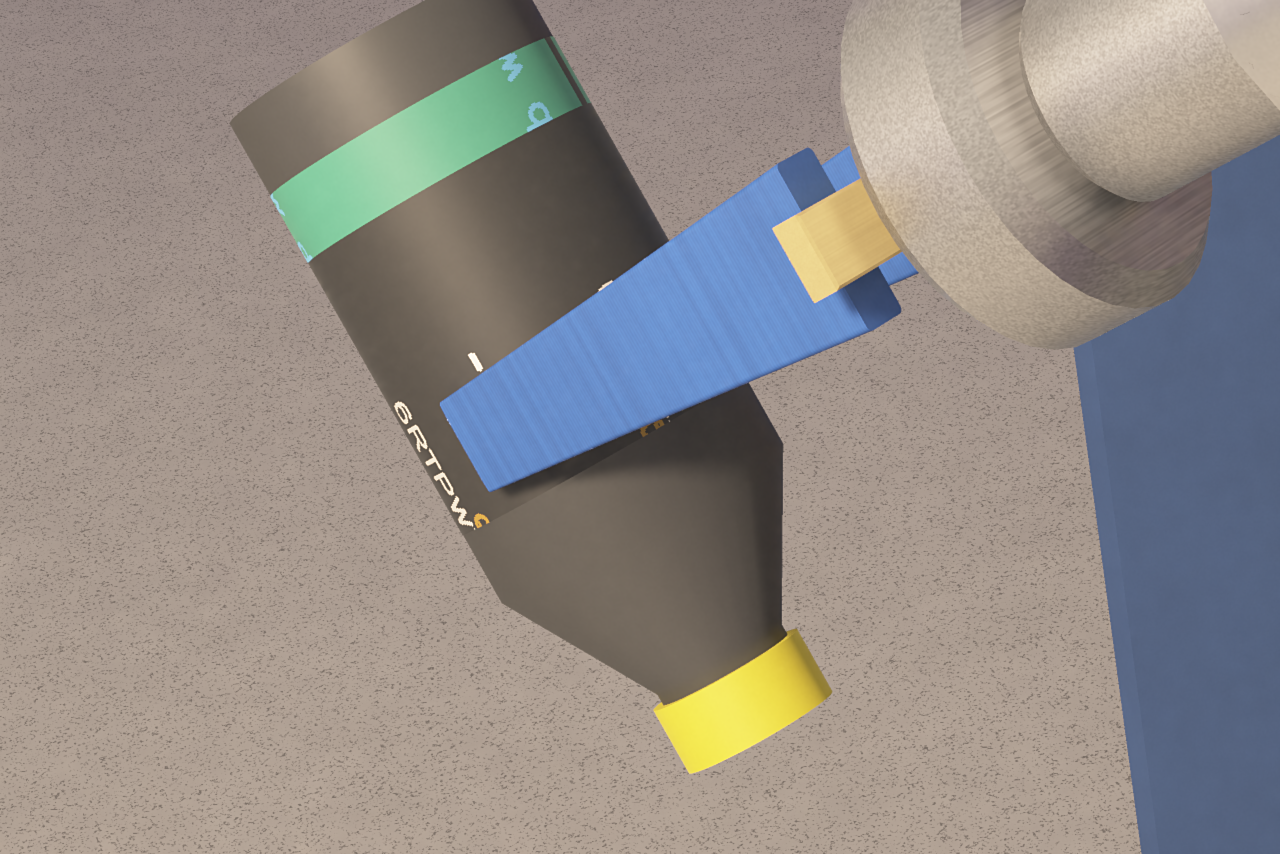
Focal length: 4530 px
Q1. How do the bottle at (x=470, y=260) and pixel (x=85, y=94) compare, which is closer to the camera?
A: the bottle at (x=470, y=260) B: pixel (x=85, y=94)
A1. A

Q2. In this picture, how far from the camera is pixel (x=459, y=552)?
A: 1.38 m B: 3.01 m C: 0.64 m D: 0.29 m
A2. B

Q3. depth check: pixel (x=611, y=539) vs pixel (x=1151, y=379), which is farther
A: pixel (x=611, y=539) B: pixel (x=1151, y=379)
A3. B

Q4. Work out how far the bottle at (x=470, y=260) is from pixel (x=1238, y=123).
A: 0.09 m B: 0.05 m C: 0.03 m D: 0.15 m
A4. D

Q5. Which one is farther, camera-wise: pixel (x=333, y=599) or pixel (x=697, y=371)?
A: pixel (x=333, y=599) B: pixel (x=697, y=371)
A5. A

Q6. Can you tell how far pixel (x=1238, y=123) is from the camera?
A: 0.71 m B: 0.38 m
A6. A

